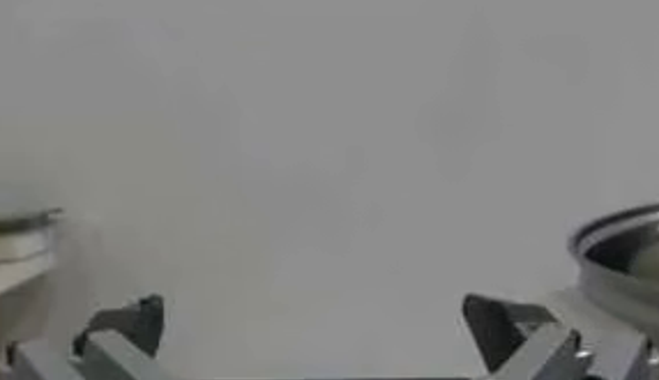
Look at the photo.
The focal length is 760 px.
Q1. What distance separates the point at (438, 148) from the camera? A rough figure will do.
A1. It's about 739 mm away.

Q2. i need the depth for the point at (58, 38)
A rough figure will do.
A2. Somewhere near 757 mm.

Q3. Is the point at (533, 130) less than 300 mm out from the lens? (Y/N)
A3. N

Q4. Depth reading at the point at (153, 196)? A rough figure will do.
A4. About 767 mm from the camera.

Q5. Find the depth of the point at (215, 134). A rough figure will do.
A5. About 755 mm from the camera.

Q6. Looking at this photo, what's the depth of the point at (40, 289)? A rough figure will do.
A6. 785 mm, roughly.

